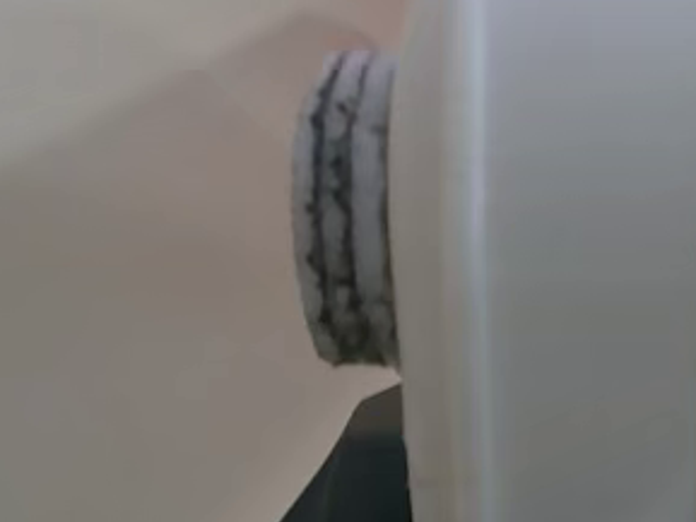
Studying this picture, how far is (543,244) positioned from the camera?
0.181 ft

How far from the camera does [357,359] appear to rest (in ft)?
0.223

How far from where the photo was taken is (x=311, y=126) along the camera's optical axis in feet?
0.228

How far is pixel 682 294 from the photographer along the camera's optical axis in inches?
2.12

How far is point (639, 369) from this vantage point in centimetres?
5.4

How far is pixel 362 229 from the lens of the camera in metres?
0.065

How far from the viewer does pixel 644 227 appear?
0.179 feet

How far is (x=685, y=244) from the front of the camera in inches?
2.13

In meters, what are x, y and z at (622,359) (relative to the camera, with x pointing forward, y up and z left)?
(0.054, -0.006, -0.016)

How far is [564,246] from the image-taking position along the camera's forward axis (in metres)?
0.055

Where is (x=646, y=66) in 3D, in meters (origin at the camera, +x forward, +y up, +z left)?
(0.056, 0.012, -0.018)
